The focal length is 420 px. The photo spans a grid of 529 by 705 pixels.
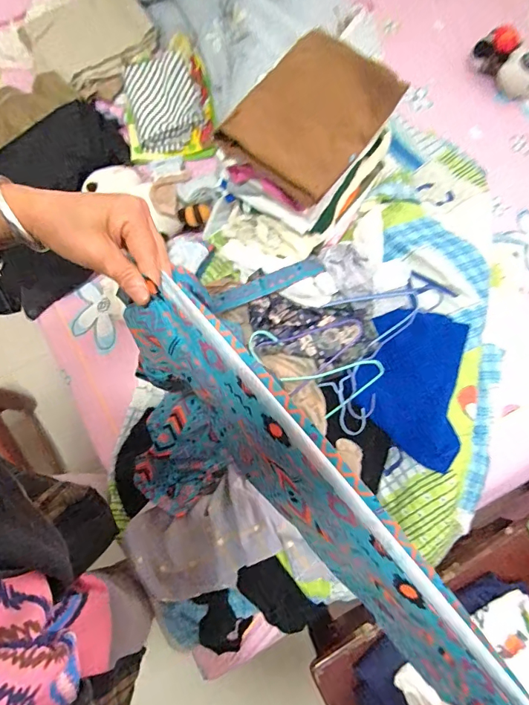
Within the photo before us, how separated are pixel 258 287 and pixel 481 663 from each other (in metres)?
0.565

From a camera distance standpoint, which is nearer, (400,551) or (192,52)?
(400,551)

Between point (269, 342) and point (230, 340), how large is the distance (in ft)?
1.237

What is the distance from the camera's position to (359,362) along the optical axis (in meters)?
0.767

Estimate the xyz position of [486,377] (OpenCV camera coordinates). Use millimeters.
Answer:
(428, 47, 802)

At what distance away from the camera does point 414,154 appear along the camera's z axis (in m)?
0.938

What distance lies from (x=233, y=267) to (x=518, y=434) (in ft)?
2.194

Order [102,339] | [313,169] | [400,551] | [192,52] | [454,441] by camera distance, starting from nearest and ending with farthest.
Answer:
[400,551], [313,169], [454,441], [102,339], [192,52]

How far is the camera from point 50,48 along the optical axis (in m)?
1.055

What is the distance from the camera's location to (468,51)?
1.091 meters

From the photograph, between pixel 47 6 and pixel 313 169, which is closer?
pixel 313 169

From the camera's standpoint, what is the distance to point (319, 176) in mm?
609

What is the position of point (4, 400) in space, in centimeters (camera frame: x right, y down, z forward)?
(-77.6, 14.1, 124.8)

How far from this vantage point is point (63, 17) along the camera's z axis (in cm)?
106.4

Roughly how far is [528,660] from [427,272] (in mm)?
619

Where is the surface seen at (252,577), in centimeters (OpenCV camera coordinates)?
(-2.0, 37.3, 69.6)

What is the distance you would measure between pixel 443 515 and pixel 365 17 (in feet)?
3.190

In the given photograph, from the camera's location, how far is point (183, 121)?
39.59 inches

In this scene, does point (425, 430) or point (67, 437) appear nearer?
point (425, 430)

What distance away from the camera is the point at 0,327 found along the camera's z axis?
1257 mm

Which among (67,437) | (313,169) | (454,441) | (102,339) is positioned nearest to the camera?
(313,169)

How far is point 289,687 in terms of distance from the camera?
125.7cm

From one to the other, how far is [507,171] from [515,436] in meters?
0.633
